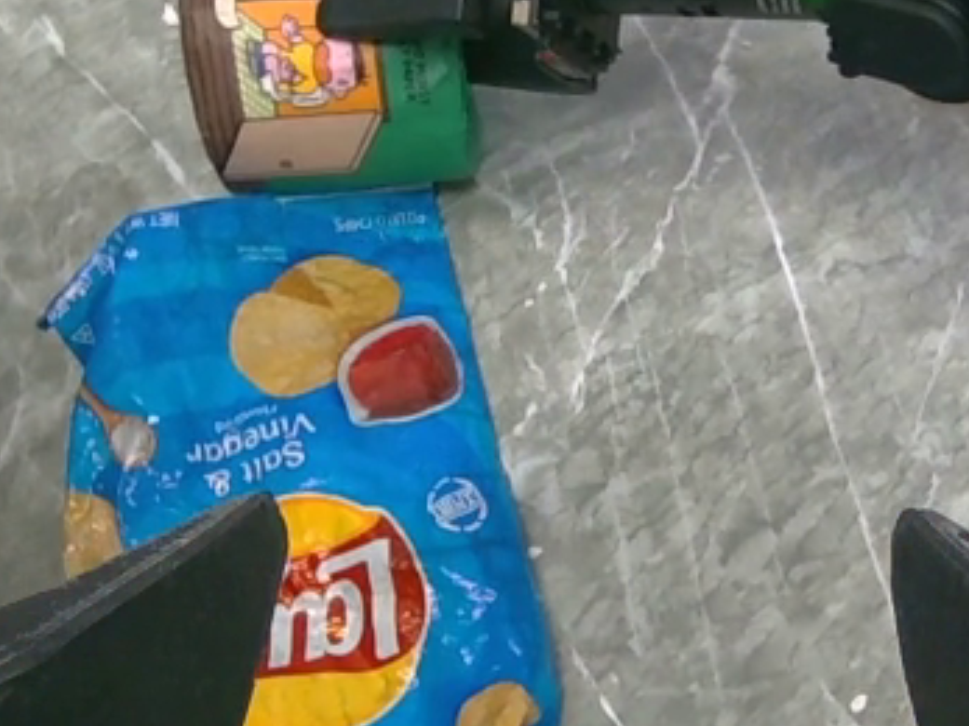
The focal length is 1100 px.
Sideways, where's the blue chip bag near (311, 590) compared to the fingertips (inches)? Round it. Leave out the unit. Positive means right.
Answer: -4
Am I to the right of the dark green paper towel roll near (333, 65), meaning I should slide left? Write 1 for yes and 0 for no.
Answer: 1
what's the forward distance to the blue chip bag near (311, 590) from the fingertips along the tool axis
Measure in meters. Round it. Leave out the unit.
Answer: 0.12
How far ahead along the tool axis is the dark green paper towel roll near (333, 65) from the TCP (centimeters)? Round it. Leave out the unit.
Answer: 30
